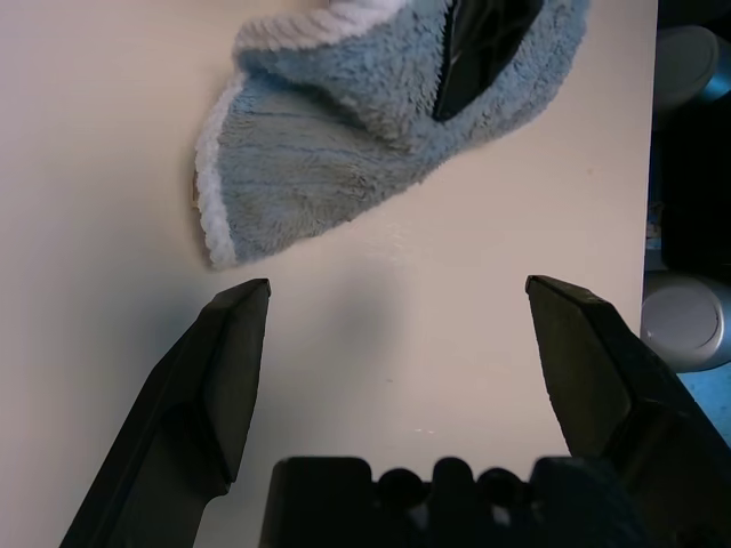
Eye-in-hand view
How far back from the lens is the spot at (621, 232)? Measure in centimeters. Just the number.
21.3
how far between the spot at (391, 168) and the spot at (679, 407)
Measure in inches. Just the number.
4.6
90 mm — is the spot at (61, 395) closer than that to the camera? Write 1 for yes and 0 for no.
0
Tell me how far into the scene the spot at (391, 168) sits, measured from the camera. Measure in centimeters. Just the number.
16.2
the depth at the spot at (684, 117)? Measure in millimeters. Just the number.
400
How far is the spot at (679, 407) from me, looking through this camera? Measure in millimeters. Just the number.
71
